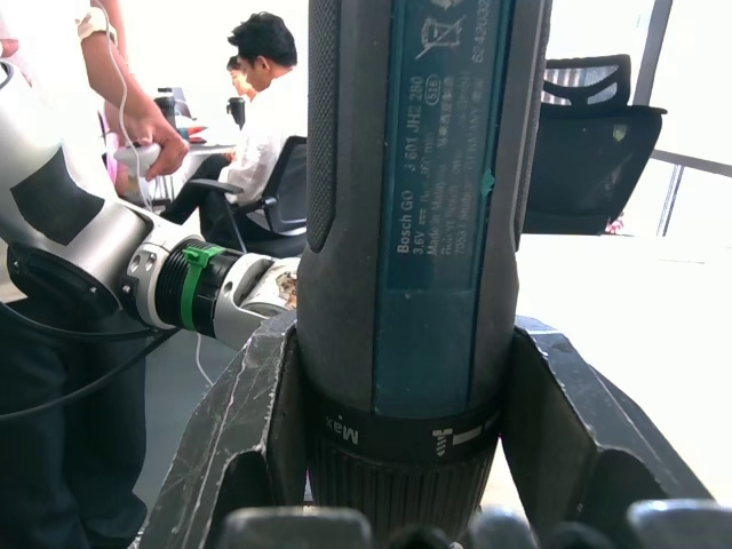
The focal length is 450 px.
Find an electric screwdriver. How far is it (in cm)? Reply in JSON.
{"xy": [418, 174], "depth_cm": 6.0}
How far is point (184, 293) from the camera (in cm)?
26.8
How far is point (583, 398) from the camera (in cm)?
6.2
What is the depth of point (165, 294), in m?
0.272
